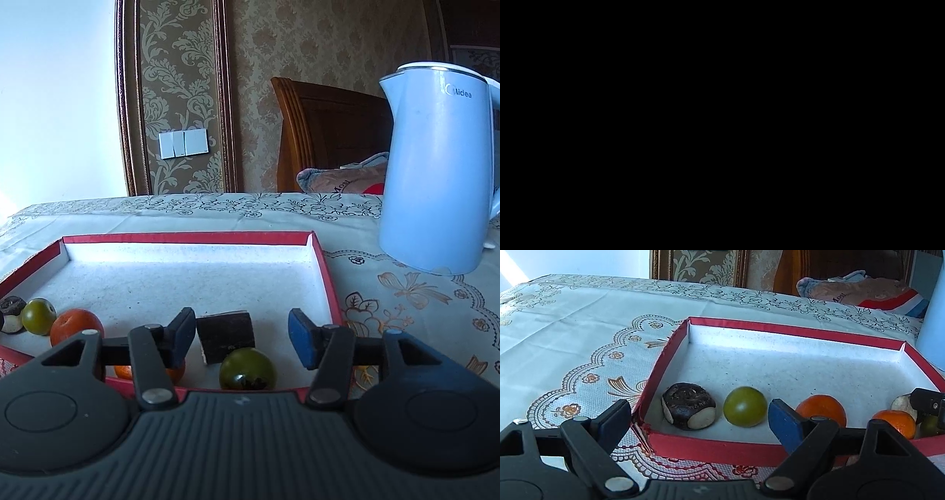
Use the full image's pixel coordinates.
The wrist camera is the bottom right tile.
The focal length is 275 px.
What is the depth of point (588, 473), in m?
0.064
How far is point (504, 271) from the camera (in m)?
0.692
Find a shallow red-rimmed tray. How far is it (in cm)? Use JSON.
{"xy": [798, 331], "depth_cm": 33.0}
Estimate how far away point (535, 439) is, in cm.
7.6
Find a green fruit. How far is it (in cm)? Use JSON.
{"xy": [745, 407], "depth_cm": 20.4}
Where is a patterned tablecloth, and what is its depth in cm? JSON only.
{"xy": [521, 343], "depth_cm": 31.1}
